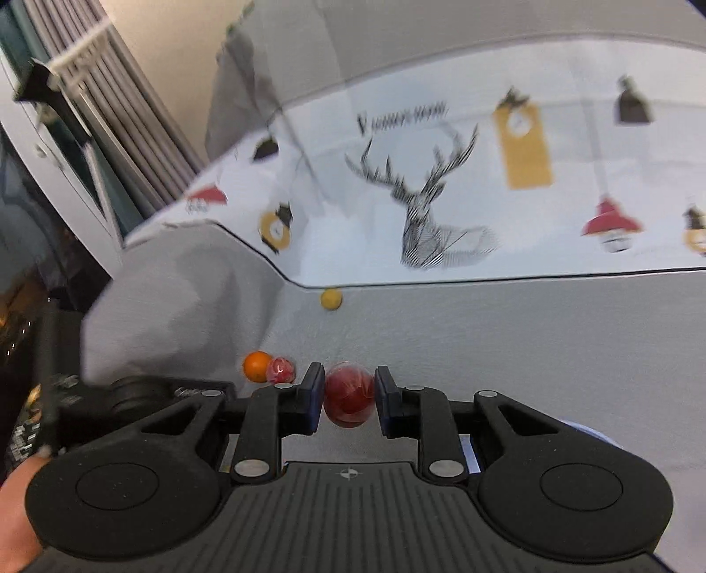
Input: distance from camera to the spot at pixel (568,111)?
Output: 28.7 cm.
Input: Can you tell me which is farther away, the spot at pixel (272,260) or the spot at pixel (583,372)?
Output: The spot at pixel (272,260).
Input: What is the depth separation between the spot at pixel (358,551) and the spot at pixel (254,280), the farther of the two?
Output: 36.7 cm.
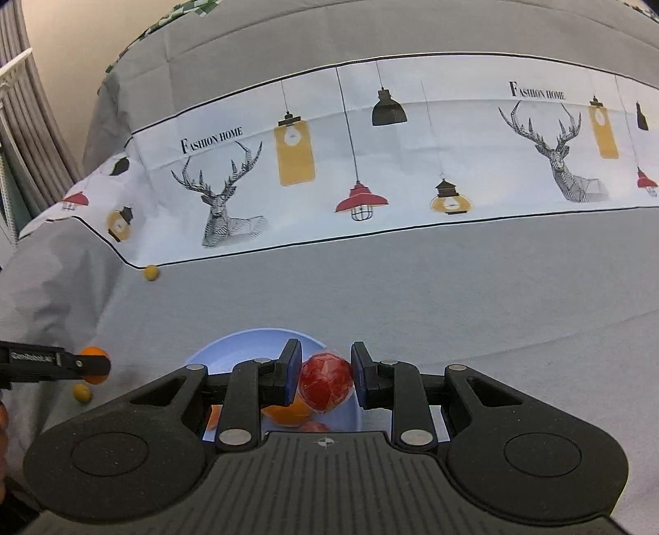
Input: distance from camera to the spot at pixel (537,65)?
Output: 35.8 cm.
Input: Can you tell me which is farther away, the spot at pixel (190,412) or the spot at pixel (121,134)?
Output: The spot at pixel (121,134).
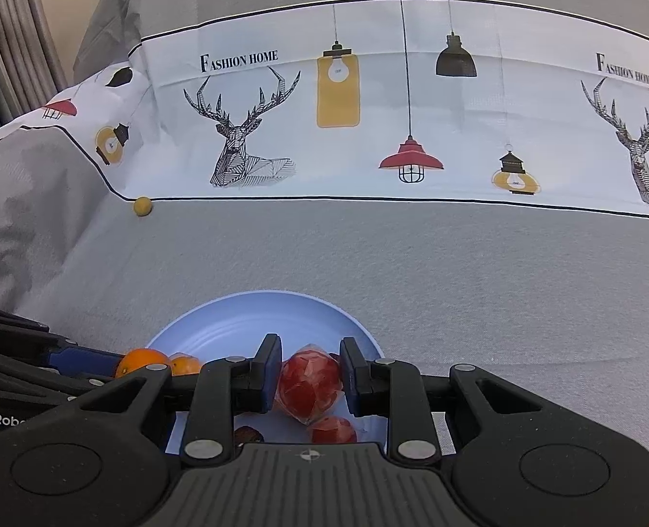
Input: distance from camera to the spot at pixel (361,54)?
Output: 44.0 cm.
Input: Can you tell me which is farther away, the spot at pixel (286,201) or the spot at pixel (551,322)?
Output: The spot at pixel (286,201).
